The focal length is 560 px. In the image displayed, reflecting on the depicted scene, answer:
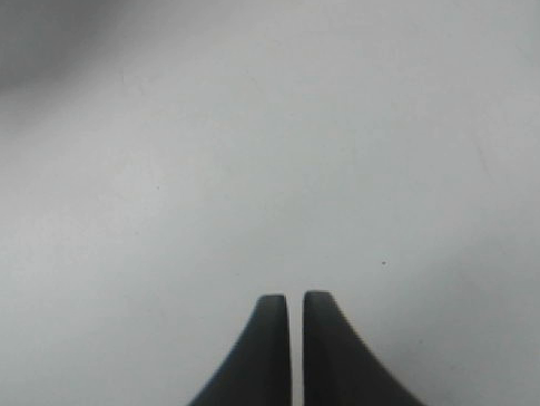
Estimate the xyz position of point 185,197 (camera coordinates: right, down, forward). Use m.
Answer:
(-0.040, -0.002, 0.263)

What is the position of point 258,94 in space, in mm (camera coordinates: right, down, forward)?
(-5, -53, 271)

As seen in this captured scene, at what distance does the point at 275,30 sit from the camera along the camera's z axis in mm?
276

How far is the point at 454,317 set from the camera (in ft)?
0.878

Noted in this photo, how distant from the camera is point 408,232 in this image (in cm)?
27.0

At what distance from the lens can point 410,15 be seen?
281mm

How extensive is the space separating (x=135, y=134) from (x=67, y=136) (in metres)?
0.031

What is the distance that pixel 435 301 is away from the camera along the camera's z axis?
0.268 m

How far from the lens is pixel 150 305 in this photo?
0.841 ft

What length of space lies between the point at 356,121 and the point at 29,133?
155 mm

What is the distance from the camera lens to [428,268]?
26.9cm

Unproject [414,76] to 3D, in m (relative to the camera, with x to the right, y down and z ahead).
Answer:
(0.073, -0.064, 0.278)

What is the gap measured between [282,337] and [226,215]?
0.548 feet

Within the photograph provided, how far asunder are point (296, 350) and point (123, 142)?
7.69 inches

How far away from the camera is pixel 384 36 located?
0.279 meters

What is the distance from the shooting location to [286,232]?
26.5cm

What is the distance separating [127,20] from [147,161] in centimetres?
7.1
